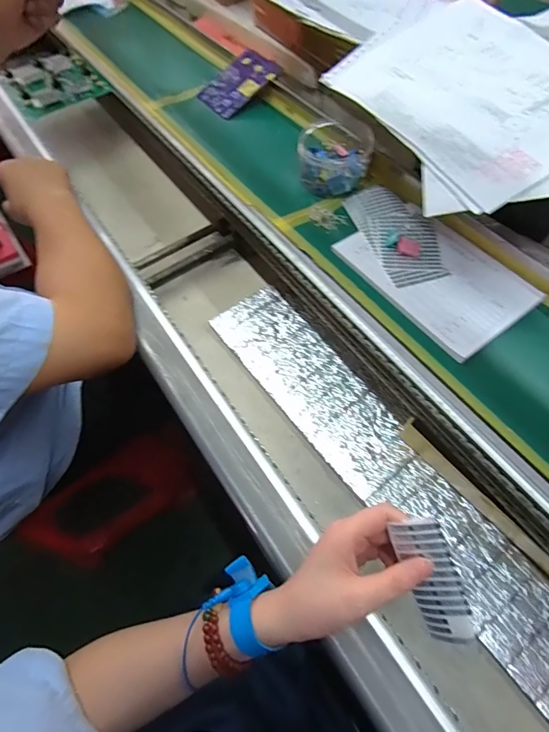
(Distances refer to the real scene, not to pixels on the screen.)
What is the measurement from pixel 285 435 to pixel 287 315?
18.2 centimetres

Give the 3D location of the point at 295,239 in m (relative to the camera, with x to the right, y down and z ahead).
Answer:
(0.027, -0.159, 0.502)

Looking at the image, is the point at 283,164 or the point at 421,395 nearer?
the point at 421,395

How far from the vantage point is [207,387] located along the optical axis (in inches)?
16.25

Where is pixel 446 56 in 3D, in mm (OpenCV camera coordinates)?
(204, -367, 472)

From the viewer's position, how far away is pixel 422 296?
1.500 feet

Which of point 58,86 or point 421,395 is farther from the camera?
point 58,86

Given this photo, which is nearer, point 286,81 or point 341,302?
point 341,302

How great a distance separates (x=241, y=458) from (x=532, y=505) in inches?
10.57

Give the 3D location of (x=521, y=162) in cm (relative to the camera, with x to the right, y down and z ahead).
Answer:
(24.0, -19.8, 38.8)

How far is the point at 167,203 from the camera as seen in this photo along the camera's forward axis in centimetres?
72.8

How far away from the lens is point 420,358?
0.415 meters

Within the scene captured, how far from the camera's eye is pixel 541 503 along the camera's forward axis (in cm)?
35.6

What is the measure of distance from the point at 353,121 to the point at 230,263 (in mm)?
328

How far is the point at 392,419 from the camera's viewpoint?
0.501 m

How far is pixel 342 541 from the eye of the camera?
0.926 ft

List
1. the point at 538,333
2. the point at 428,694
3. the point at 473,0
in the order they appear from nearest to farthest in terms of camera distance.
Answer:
the point at 428,694 → the point at 538,333 → the point at 473,0

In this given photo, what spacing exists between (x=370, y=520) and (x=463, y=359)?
0.216 meters

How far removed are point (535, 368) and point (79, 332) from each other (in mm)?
472

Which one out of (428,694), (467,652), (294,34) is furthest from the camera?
(294,34)

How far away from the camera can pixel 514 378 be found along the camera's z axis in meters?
0.436

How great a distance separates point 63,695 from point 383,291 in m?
0.462

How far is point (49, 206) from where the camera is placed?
490 mm
